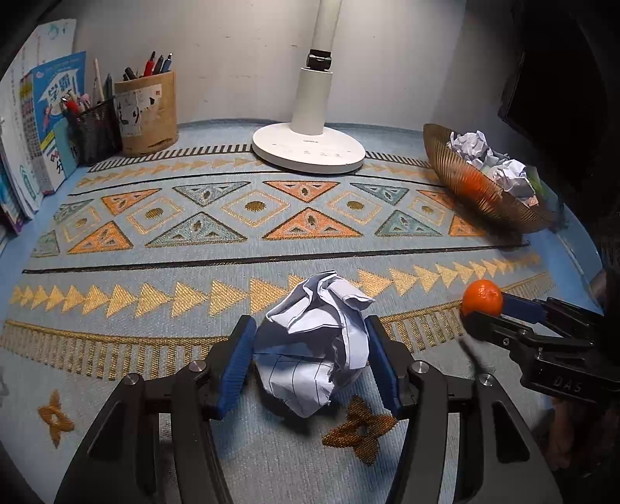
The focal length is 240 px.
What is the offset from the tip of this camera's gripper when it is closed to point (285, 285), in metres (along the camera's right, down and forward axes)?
(-0.015, -0.016, 0.033)

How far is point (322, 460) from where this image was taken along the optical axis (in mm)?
91

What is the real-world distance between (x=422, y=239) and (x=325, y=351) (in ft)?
0.596

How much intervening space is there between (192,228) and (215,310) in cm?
8.3

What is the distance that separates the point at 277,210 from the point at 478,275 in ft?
0.708

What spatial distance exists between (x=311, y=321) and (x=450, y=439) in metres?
0.129

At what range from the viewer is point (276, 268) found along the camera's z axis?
17.2cm

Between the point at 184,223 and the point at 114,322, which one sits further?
the point at 184,223

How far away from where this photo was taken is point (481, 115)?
37.8cm

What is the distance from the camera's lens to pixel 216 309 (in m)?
0.143

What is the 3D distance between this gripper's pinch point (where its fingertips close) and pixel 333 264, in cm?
6.4

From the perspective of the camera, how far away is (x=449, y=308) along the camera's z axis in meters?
0.169

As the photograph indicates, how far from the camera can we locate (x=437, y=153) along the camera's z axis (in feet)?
0.862

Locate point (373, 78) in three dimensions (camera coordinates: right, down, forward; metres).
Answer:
(0.118, -0.322, 0.323)

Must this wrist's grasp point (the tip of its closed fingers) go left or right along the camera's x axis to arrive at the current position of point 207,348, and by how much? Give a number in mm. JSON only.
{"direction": "left", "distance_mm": 58}

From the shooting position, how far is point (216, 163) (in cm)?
26.4

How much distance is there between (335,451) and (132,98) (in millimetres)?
415

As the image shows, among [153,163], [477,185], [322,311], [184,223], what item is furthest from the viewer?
[153,163]

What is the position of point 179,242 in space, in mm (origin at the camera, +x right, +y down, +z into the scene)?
(-103, -13, 174)

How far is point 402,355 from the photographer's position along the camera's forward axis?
81 mm

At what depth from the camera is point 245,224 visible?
0.649ft

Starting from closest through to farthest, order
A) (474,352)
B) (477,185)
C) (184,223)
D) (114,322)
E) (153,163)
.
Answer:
(114,322) → (474,352) → (184,223) → (477,185) → (153,163)

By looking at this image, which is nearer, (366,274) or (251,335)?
(251,335)

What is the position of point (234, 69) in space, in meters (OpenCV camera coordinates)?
(-0.117, -0.302, 0.279)

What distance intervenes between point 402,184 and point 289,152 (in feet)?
0.512

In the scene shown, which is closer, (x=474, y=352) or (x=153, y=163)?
(x=474, y=352)

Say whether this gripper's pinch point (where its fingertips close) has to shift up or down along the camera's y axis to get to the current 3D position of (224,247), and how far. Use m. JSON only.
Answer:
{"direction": "up", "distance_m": 0.044}
